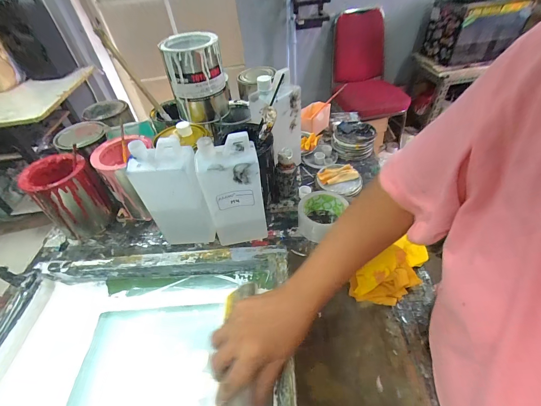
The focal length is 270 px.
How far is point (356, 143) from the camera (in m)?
0.690
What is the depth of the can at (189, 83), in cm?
53.9
